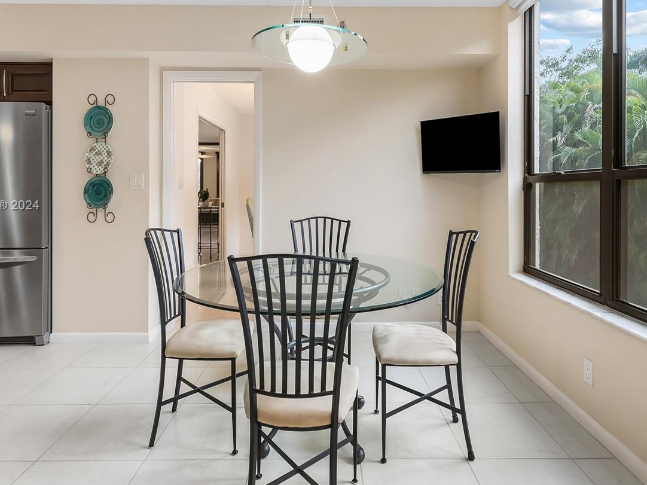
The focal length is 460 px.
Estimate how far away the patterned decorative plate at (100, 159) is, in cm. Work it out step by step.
Opposite edges: (99, 140), (99, 174)
Real size ≈ 27.4 cm
Size in pixels = 174 − 140 = 34 px
Distance = focal length × real size / size in pixels = 460 × 27.4 / 34 = 370.7 cm
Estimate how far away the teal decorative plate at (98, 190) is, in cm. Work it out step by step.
Opposite edges: (98, 175), (98, 209)
Real size ≈ 27.0 cm
Size in pixels = 209 − 175 = 34 px
Distance = focal length × real size / size in pixels = 460 × 27.0 / 34 = 365.3 cm
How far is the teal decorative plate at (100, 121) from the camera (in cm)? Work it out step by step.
Opposite edges: (98, 105), (98, 138)
Real size ≈ 26.6 cm
Size in pixels = 138 − 105 = 33 px
Distance = focal length × real size / size in pixels = 460 × 26.6 / 33 = 370.8 cm
